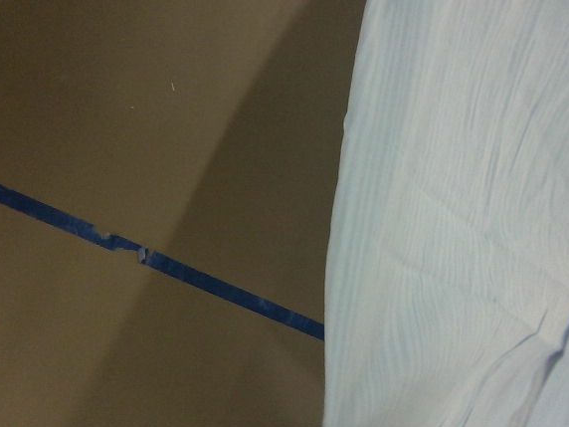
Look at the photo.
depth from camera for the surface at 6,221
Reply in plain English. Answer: The distance between the lens and the surface at 6,221 is 28.1 cm.
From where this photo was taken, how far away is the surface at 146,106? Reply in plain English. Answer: The estimated depth of the surface at 146,106 from the camera is 29.4 cm.
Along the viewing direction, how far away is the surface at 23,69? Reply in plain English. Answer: The image puts the surface at 23,69 at a depth of 28.1 cm.
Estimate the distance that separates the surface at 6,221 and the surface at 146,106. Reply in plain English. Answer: A straight line from the surface at 6,221 to the surface at 146,106 would be 10.9 cm long.
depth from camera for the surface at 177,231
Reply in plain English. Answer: Looking through the camera, the surface at 177,231 is about 30.1 cm away.
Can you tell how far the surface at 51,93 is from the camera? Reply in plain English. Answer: The distance between the lens and the surface at 51,93 is 28.4 cm.
